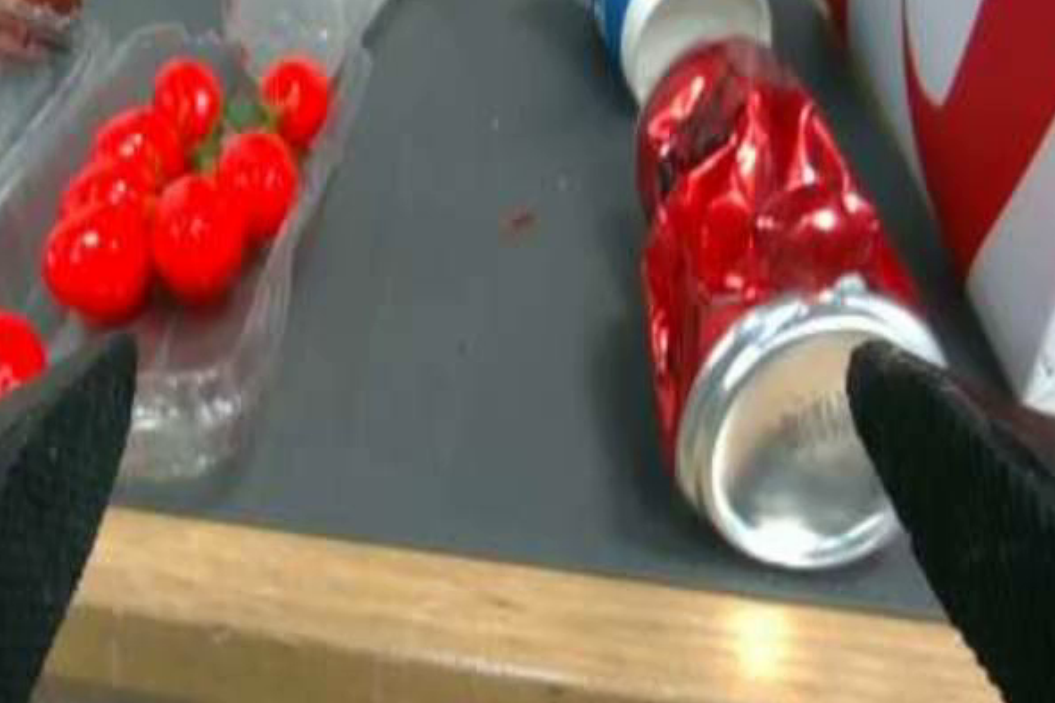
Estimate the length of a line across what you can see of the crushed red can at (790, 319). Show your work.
Physical size ≈ 13.0 cm
Opposite edges: (759, 46), (819, 567)
Apparent size = √((819 - 759)² + (567 - 46)²) = 524 px
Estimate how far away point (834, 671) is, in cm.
18.1
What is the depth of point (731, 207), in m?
0.233
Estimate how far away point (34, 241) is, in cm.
27.5
